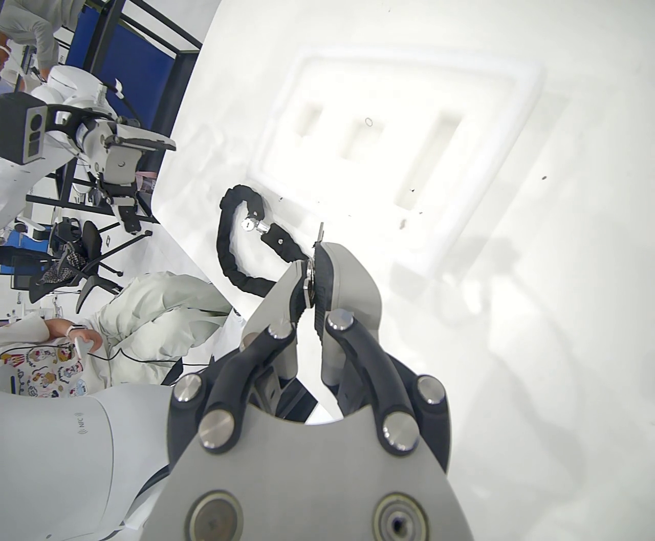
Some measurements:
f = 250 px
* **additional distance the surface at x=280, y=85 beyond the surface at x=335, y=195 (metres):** 0.114
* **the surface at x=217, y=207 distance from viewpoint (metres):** 0.489
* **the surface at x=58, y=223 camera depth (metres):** 2.613
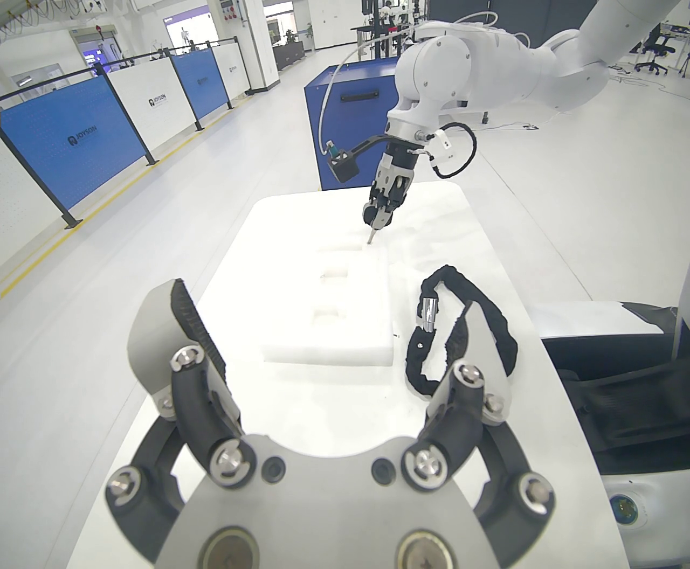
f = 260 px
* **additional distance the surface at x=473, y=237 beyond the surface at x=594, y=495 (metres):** 0.312
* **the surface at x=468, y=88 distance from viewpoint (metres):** 0.335
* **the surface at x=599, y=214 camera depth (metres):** 1.456
